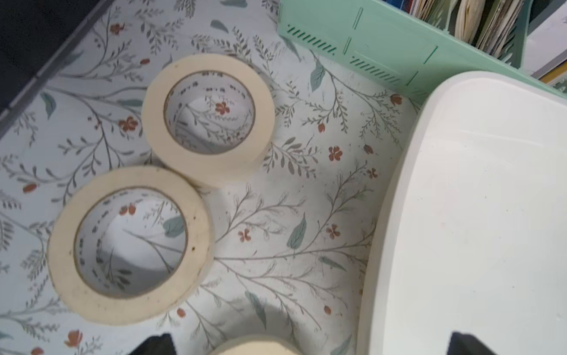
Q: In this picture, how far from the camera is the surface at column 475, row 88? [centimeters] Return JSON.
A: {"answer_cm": 25.5}
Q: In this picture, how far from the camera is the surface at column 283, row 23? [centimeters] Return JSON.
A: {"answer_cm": 32.9}
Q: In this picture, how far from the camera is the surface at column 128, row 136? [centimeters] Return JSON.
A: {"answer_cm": 29.6}
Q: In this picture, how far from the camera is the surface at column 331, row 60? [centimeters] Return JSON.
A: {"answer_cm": 34.4}
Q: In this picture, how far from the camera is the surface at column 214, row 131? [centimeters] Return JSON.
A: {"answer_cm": 30.6}
